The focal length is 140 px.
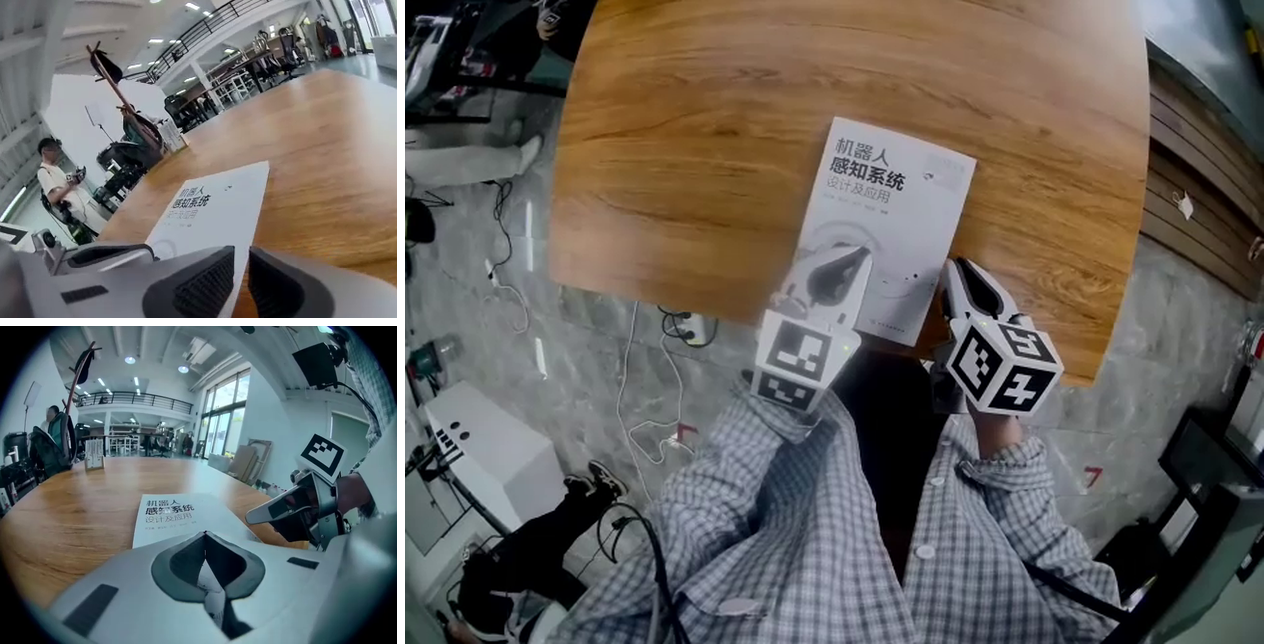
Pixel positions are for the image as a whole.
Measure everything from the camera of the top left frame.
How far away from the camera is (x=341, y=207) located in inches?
3.17

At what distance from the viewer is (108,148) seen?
287.7cm

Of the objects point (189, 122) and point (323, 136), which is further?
point (189, 122)

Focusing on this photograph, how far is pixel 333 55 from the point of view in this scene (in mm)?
2599

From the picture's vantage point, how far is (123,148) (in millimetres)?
916

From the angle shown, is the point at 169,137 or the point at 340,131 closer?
the point at 340,131

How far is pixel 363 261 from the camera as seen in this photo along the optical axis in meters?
0.041

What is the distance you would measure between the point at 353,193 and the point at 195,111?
161.93 inches

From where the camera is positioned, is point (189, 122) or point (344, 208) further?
point (189, 122)

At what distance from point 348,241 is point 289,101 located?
41.5 centimetres

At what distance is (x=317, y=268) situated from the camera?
1.83 inches

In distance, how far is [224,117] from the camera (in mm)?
698

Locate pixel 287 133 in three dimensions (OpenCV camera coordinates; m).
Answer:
(0.160, -0.051, 0.233)

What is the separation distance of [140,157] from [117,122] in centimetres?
315.9

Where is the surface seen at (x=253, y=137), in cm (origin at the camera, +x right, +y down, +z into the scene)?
(12.1, -5.1, 30.8)

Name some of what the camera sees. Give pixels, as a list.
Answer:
- person (56, 184)

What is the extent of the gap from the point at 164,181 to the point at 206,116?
3741mm

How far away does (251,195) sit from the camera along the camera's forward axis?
0.170 metres
